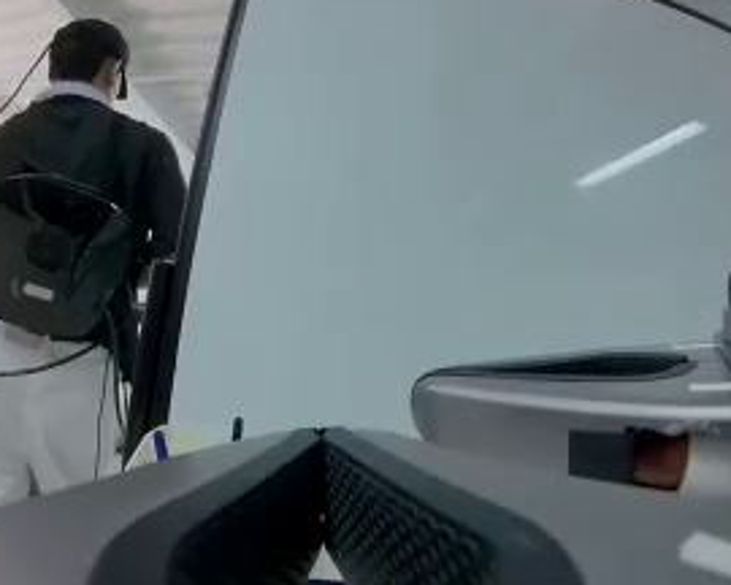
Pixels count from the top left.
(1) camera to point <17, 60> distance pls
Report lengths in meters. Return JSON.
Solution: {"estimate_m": 2.14}
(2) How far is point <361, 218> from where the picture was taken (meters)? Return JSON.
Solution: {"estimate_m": 0.43}
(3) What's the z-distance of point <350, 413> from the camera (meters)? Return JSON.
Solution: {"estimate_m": 0.40}
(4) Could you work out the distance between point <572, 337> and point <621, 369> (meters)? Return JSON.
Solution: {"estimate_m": 0.34}
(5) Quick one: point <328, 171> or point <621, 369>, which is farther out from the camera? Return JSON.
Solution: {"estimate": "point <328, 171>"}
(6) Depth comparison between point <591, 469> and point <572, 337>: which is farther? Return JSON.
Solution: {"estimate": "point <572, 337>"}
